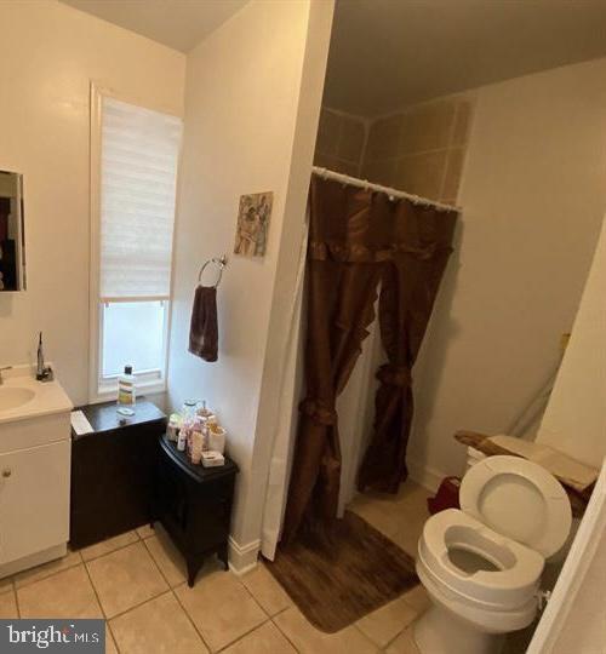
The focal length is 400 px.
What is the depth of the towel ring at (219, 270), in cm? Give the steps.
Edges: (223, 255), (212, 286)
True size ≈ 16.0 cm
Size in the image = √((223 − 212)² + (286 − 255)²) = 33 px
Distance from the camera = focal length × true size / size in the image = 400 × 16.0 / 33 = 193.9 cm
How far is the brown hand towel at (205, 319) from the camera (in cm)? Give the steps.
Edges: (206, 286), (204, 361)
True size ≈ 34.8 cm
Size in the image = √((206 − 204)² + (361 − 286)²) = 75 px
Distance from the camera = focal length × true size / size in the image = 400 × 34.8 / 75 = 185.6 cm
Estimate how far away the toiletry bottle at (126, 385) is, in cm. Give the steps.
Edges: (126, 365), (126, 405)
True size ≈ 21.2 cm
Size in the image = 405 − 365 = 40 px
Distance from the camera = focal length × true size / size in the image = 400 × 21.2 / 40 = 212.0 cm
